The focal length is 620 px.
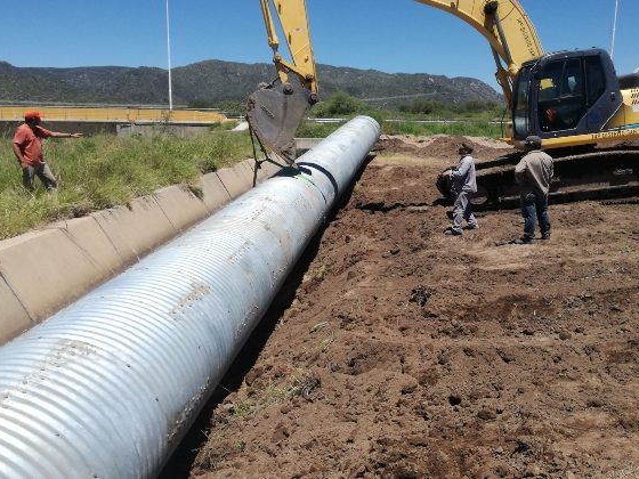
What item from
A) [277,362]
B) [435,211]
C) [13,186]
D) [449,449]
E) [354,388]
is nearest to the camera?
[449,449]

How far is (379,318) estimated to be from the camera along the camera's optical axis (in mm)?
5734

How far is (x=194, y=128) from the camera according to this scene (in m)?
26.9

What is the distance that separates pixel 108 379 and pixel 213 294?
1.38 meters

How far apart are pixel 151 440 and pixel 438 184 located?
27.5 ft

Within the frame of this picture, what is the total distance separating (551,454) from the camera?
321cm

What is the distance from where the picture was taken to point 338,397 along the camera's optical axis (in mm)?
4451

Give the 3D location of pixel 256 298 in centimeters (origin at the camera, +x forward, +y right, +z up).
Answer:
(510, -52, -48)

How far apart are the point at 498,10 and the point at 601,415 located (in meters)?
8.94

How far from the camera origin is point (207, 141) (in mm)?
13987

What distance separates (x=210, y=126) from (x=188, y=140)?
41.3 feet

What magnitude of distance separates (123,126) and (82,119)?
4.18 metres

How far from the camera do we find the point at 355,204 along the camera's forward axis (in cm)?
1228

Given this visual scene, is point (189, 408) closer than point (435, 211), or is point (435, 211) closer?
point (189, 408)

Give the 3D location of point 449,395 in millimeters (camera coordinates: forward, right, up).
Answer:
(4094, 864, -1038)

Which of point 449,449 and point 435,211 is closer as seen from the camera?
point 449,449

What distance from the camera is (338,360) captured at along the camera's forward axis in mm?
4955

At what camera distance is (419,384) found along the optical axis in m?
4.37

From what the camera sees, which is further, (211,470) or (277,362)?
(277,362)

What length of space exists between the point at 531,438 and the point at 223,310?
216 centimetres

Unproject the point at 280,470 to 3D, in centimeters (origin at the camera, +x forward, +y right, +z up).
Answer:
(367, -23, -137)

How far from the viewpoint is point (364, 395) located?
4.38 m

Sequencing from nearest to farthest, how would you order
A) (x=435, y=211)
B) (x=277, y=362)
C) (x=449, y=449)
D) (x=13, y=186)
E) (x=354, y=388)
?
(x=449, y=449) → (x=354, y=388) → (x=277, y=362) → (x=13, y=186) → (x=435, y=211)
